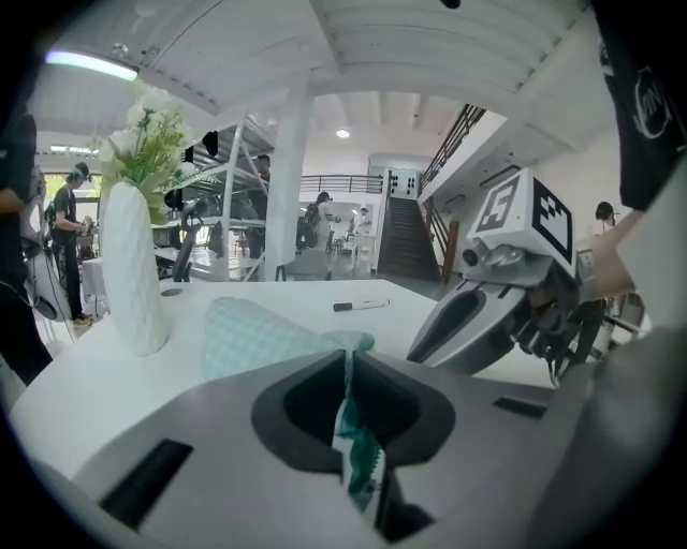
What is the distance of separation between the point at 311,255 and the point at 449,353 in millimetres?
1612

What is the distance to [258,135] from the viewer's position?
45.23 inches

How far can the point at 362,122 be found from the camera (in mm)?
5258

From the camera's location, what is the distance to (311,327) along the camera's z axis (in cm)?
26.6

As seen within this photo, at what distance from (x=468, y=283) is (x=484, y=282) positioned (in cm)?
2.2

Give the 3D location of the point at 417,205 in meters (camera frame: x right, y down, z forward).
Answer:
(2.880, -2.801, 6.045)

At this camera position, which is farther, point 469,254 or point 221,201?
point 221,201

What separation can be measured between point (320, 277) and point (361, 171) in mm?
6929

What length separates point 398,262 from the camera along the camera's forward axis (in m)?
4.018

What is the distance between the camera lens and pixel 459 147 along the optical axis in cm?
224.0

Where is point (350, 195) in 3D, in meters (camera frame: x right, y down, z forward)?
(0.178, -3.480, 6.805)

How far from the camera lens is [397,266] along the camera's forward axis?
3911 mm

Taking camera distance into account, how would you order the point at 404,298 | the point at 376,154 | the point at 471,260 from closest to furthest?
the point at 471,260 → the point at 404,298 → the point at 376,154

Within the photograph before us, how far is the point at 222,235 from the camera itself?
1.058 meters

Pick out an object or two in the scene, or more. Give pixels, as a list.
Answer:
- vase [129,272]

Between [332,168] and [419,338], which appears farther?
[332,168]

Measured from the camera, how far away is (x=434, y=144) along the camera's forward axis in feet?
18.027

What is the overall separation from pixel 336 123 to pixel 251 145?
6.292m
